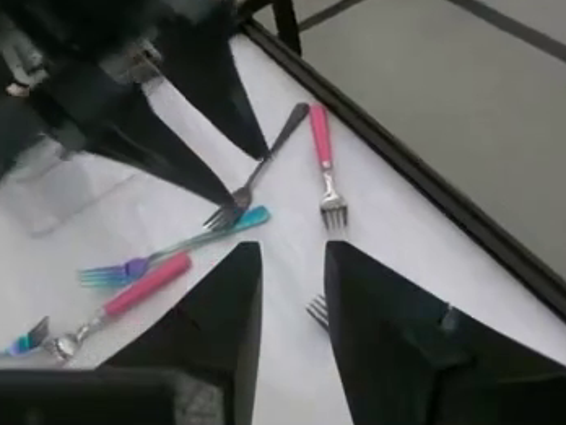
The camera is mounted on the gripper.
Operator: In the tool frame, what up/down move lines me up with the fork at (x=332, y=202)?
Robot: down by 16.3cm
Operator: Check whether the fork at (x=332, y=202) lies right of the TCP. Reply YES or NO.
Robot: YES
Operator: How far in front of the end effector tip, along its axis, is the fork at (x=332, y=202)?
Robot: 39.5cm
